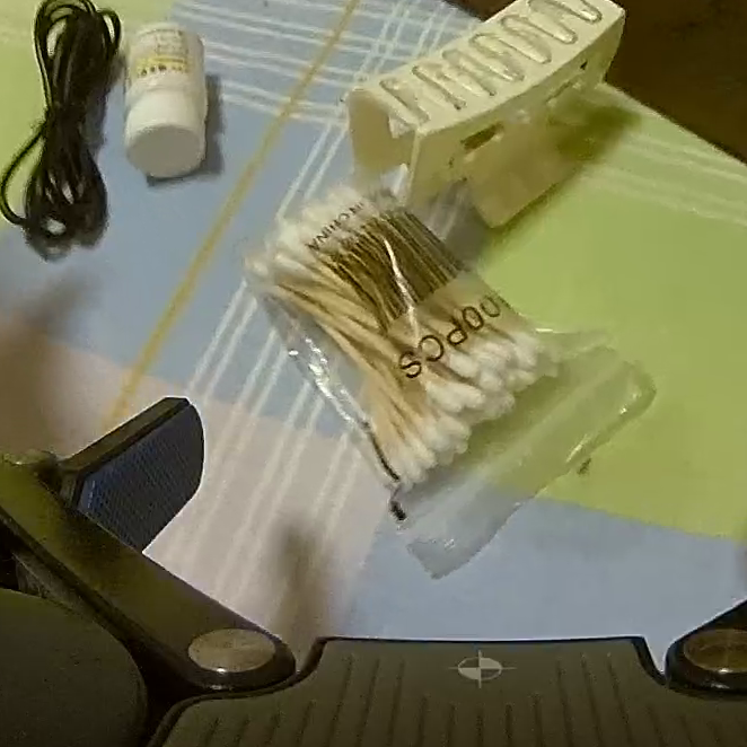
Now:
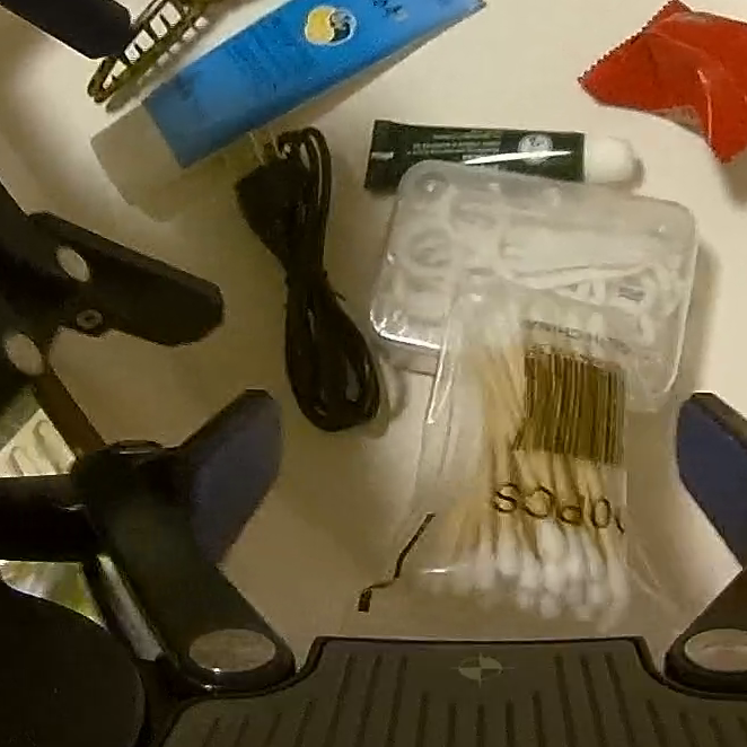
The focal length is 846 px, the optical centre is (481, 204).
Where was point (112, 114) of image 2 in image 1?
out of view
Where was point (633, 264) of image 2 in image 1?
out of view
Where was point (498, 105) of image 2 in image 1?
out of view
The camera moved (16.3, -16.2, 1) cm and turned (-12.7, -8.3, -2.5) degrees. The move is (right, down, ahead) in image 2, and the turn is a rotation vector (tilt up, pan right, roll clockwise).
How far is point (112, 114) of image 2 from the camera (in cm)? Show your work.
Match in image 1: out of view, so can't triangulate
Depth by eye ~ 28.6 cm
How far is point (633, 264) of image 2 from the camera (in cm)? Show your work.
Match in image 1: out of view, so can't triangulate
Depth by eye ~ 22.0 cm
